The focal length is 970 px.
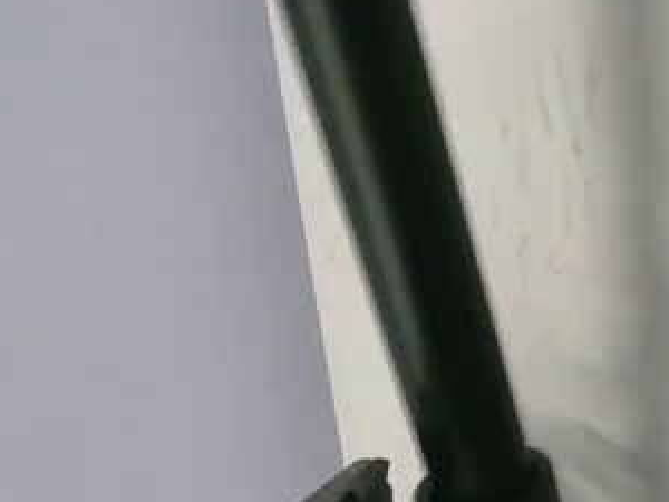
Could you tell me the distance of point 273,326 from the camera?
515mm

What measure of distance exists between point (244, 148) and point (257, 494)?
0.585ft

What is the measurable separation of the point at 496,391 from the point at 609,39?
0.060m

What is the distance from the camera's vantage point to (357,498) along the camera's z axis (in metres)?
0.120

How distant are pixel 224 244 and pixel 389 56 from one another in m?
0.393

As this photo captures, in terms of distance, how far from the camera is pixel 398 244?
0.126 meters

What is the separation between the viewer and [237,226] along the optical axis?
50.9 centimetres

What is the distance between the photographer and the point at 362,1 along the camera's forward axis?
11.9 centimetres

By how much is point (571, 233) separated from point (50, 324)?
37.0 cm

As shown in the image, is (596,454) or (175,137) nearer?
(596,454)

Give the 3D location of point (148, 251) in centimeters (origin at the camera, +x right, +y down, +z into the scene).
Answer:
(-9.0, 0.1, 50.2)

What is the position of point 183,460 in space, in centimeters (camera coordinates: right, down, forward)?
(-7.7, 10.7, 51.2)

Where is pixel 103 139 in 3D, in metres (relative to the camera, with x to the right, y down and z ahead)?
(-0.107, -0.051, 0.496)

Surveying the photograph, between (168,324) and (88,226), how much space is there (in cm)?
5.9

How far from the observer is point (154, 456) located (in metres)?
0.509

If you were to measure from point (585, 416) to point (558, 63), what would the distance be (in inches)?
2.59

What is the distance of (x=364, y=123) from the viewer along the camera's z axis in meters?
0.122

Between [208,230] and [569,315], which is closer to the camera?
[569,315]

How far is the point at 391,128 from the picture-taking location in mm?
122

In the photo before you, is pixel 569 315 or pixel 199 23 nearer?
pixel 569 315

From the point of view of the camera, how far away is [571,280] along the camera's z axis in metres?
0.175
